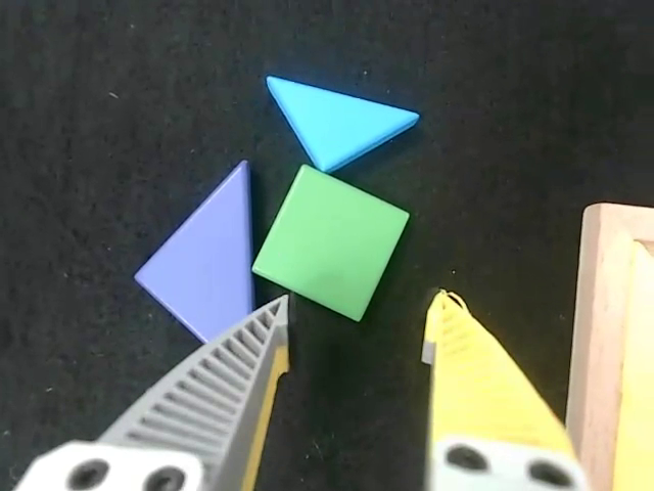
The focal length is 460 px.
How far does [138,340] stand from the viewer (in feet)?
0.461

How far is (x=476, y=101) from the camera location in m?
0.145

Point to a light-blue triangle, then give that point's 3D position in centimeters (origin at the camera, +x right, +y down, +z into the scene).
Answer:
(342, 123), at (0.8, -3.4, 13.6)

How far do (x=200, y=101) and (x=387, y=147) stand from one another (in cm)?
6.0

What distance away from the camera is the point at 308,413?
0.138 metres

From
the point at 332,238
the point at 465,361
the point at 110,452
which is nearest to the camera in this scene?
the point at 110,452

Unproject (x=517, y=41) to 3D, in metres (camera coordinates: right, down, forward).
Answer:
(0.063, -0.062, 0.146)

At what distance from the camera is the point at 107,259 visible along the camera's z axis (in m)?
0.143

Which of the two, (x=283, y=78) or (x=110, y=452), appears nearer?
(x=110, y=452)

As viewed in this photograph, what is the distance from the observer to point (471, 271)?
140mm

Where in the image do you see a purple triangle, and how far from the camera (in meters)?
(209, 266), 0.132 meters

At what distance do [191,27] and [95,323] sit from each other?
9.7cm

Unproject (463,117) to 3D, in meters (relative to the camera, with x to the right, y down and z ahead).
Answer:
(0.045, -0.038, 0.144)

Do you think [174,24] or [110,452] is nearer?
[110,452]

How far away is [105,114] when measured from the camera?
0.480 ft

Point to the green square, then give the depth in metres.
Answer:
[332,240], 0.132 metres

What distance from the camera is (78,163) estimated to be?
145 millimetres

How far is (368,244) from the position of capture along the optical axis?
132 mm

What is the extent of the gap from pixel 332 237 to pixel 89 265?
75mm

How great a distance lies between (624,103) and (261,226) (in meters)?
0.119
